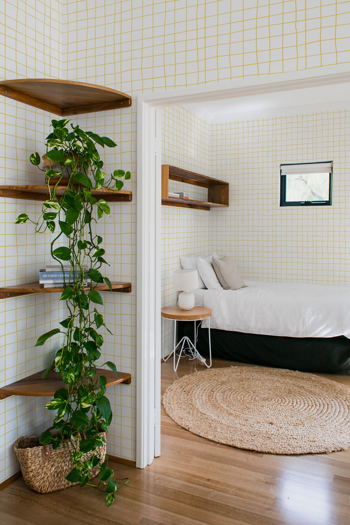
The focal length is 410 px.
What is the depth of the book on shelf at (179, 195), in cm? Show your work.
Edge pixels: (168, 193), (189, 196)
Physical size ≈ 20.4 cm
Size in pixels = √((189 - 168)² + (196 - 193)²) = 21 px
Distance = focal length × physical size / size in pixels = 410 × 20.4 / 21 = 398.3 cm
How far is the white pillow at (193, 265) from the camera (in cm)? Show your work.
Edge pixels: (190, 255), (198, 288)
Physical size ≈ 36.8 cm
Size in pixels = √((198 - 190)² + (288 - 255)²) = 34 px
Distance = focal length × physical size / size in pixels = 410 × 36.8 / 34 = 443.8 cm
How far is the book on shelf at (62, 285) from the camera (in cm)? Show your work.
Edge pixels: (43, 285), (90, 283)
Physical size ≈ 24.0 cm
Size in pixels = √((90 - 43)² + (285 - 283)²) = 47 px
Distance = focal length × physical size / size in pixels = 410 × 24.0 / 47 = 209.4 cm
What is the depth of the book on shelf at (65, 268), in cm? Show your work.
Edge pixels: (44, 267), (89, 267)
Physical size ≈ 23.6 cm
Size in pixels = 89 - 44 = 45 px
Distance = focal length × physical size / size in pixels = 410 × 23.6 / 45 = 215.0 cm
